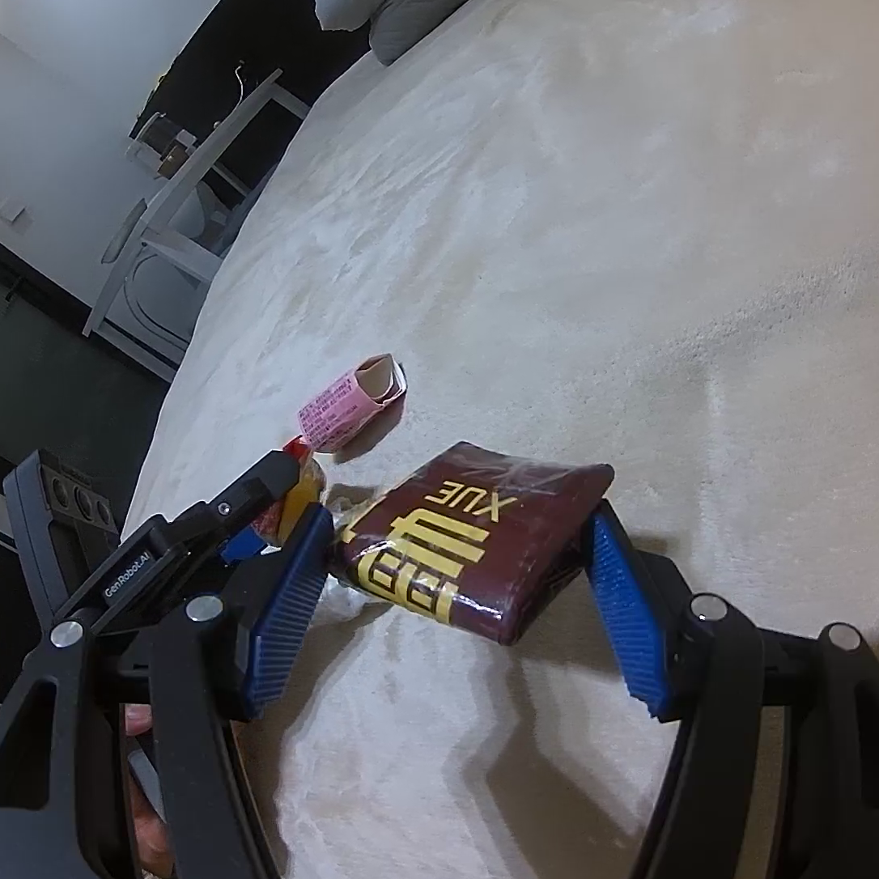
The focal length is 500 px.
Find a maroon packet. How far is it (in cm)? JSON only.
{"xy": [476, 541], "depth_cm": 10.2}
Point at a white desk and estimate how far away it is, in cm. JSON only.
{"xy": [193, 177], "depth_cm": 107.3}
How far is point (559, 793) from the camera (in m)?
0.11
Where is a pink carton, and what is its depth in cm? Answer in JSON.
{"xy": [346, 412], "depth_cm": 24.8}
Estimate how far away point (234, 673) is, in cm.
6.2
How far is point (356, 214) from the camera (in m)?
0.48
